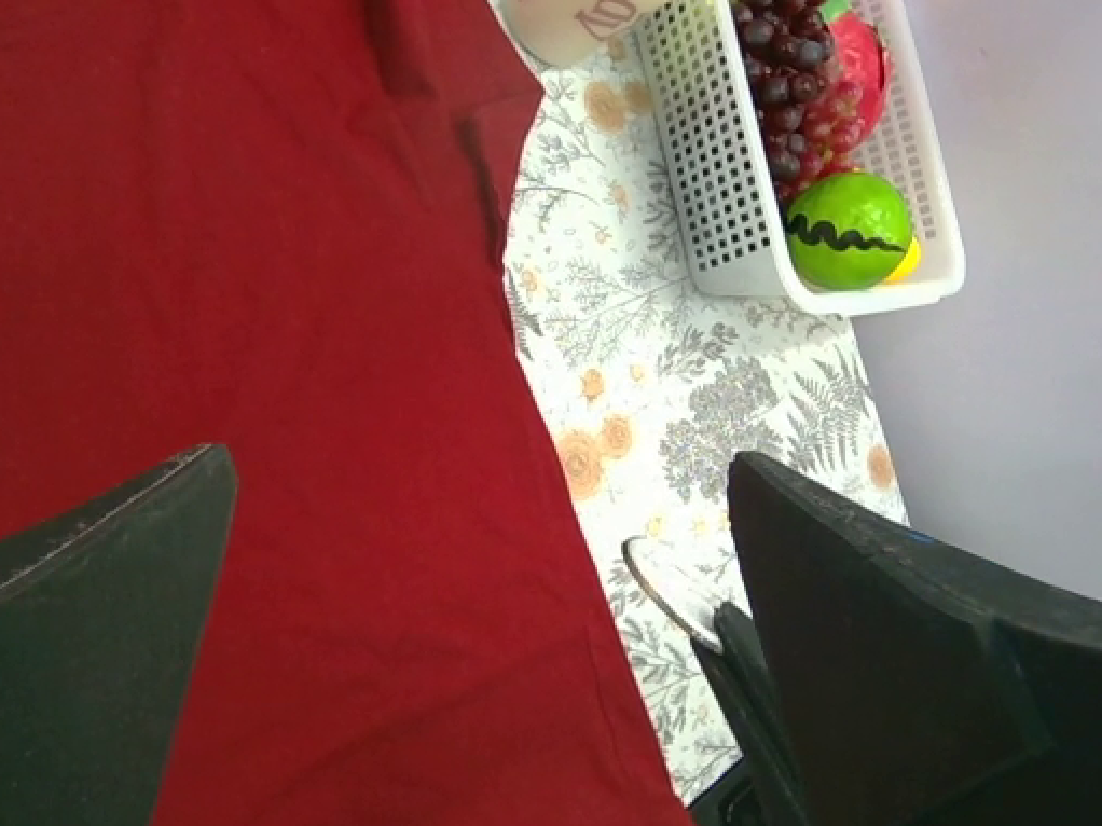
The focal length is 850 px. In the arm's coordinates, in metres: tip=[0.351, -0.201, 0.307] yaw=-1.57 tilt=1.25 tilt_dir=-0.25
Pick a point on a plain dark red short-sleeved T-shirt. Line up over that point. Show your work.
Plain dark red short-sleeved T-shirt: pixel (164, 186)
Going straight down, the gripper lands at: (91, 551)
Gap right in the picture ~ 0.009 m
Gap up in the picture ~ 0.173 m
Picture right, in the arm's axes = (cos(yaw), sin(yaw)) = (cos(-1.57), sin(-1.57)) = (0.001, -1.000)
Picture up, in the arm's axes = (-sin(yaw), cos(yaw)) = (1.000, 0.001)
Move = gap right * picture right + gap up * picture up = 0.009 * (0.001, -1.000) + 0.173 * (1.000, 0.001) = (0.173, -0.009) m
New position = tip + move = (0.351, -0.201) + (0.173, -0.009) = (0.524, -0.210) m
Length of the move = sqrt(0.173**2 + (-0.009)**2) = 0.173 m
Lined up before moving (within 0.02 m)? 0.173 >= 0.02, so no
